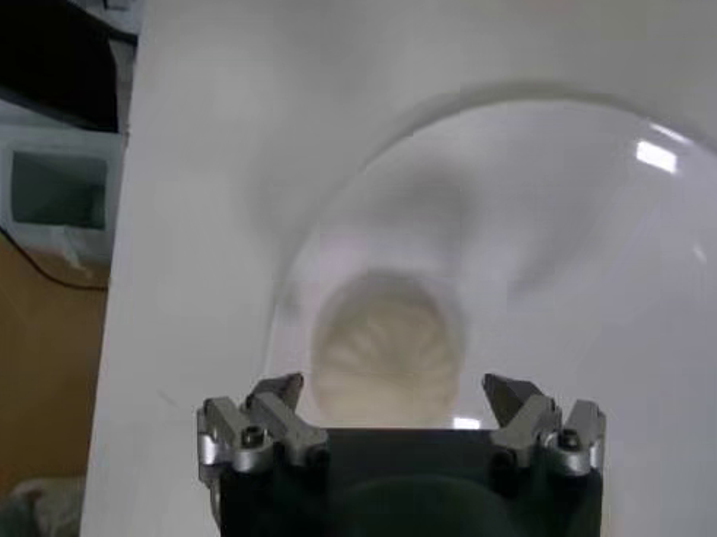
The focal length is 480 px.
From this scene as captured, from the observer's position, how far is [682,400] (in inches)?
10.96

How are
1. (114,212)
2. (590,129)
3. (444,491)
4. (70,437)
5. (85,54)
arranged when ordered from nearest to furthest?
1. (444,491)
2. (590,129)
3. (85,54)
4. (114,212)
5. (70,437)

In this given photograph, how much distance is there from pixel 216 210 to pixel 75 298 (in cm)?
90.3

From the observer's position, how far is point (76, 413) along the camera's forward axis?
102.5cm

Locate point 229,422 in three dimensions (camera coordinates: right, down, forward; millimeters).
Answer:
(-42, 50, 156)

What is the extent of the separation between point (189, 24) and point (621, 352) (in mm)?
338

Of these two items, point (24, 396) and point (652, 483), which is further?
point (24, 396)

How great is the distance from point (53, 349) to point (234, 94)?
3.181 feet

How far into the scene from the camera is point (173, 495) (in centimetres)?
29.0

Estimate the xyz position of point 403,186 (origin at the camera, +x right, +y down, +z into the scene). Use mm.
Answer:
(27, -48, 281)

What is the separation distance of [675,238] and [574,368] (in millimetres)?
99

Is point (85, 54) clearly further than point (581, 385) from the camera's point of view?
Yes

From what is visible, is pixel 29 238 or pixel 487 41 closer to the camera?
pixel 487 41

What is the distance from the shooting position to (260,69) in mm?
303

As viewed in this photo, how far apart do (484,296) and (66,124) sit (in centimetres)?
80.8

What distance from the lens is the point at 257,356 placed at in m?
0.293

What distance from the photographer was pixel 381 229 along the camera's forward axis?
0.932 ft

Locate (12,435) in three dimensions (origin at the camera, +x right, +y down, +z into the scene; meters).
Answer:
(-0.737, 0.356, 1.029)

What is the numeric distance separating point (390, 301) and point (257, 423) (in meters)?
0.135

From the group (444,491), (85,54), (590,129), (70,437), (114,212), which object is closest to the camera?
(444,491)

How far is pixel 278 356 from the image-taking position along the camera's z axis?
278 millimetres

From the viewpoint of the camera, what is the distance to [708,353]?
27.8 cm

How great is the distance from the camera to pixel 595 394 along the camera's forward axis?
11.08 inches
